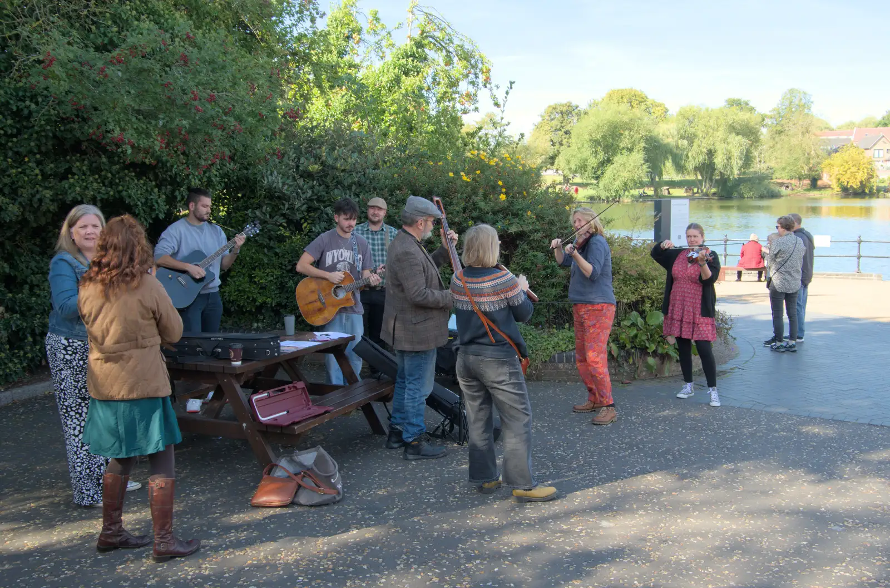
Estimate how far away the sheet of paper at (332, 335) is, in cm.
566.8
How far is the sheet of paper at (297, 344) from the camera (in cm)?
519.1
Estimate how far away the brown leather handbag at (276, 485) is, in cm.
426.2
